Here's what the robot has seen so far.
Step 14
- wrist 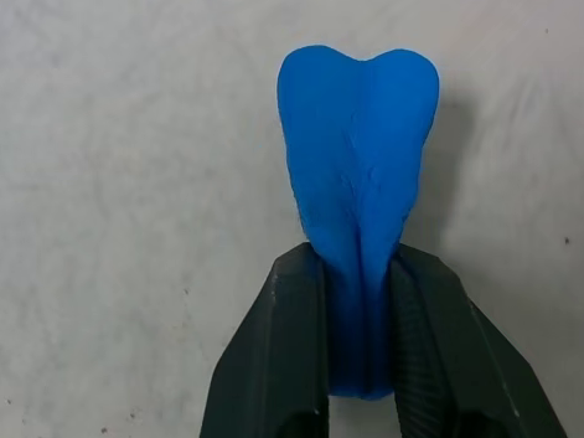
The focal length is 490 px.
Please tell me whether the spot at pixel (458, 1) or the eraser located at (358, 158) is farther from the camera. The spot at pixel (458, 1)
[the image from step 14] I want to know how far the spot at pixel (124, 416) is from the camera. 4 in
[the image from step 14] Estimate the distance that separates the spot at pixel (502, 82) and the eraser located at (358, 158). 2 in
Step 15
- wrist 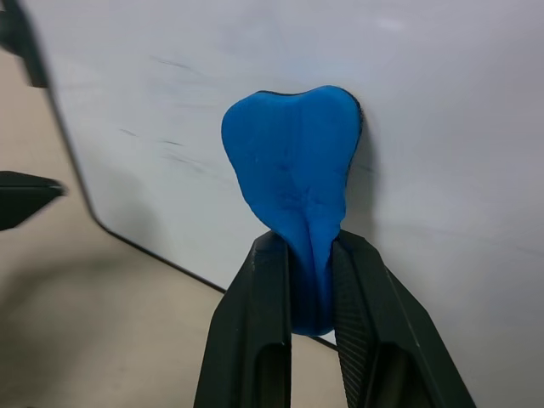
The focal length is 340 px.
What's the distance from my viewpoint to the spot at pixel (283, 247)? 3 in
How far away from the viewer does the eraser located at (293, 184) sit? 4 in
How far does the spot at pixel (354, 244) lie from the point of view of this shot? 3 in
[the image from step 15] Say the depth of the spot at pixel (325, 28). 3 in
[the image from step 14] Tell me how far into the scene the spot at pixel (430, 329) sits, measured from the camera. 3 in
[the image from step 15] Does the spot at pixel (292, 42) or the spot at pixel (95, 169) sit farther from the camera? The spot at pixel (95, 169)
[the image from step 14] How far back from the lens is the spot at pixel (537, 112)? 5 in
